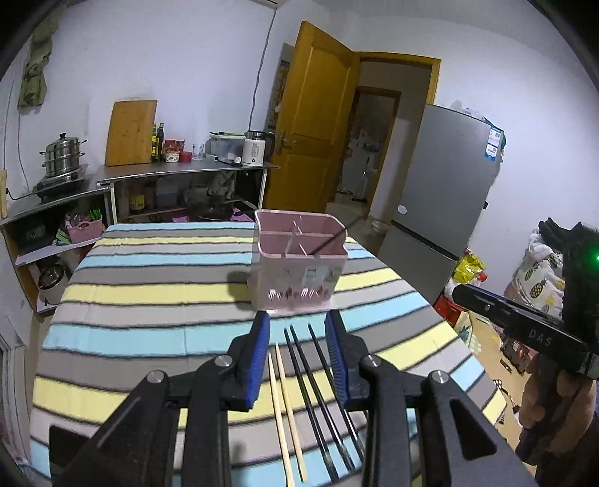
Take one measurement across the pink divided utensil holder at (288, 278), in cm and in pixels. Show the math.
Physical span ≈ 17.2 cm
Opposite edges: (294, 310), (302, 212)
Apparent span = √((302 − 294)² + (310 − 212)²) = 98 px
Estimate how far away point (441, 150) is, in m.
0.97
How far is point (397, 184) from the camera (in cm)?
280.7
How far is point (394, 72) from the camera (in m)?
2.23
